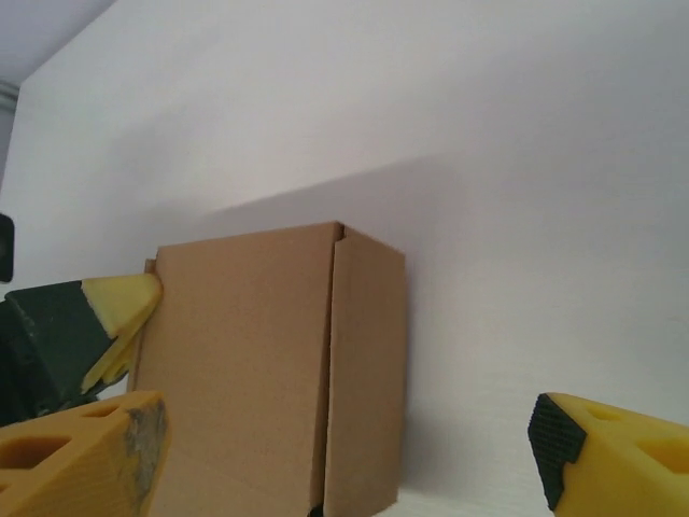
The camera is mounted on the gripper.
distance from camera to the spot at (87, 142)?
~43.3 cm
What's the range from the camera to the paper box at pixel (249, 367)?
~16.6 cm
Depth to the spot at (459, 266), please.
~18.0 cm
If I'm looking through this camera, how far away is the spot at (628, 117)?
~15.2 cm
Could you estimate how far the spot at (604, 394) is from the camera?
~14.2 cm
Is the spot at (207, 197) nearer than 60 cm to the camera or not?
Yes
